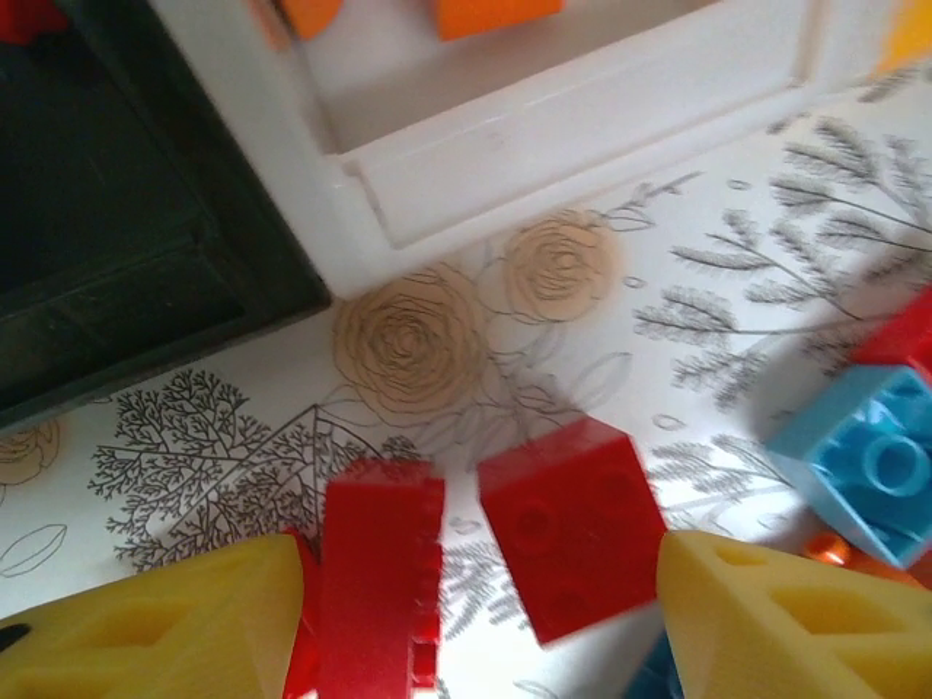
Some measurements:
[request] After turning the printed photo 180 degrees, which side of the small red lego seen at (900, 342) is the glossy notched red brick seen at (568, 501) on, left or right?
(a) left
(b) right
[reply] b
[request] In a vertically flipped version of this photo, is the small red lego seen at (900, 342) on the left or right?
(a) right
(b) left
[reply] a
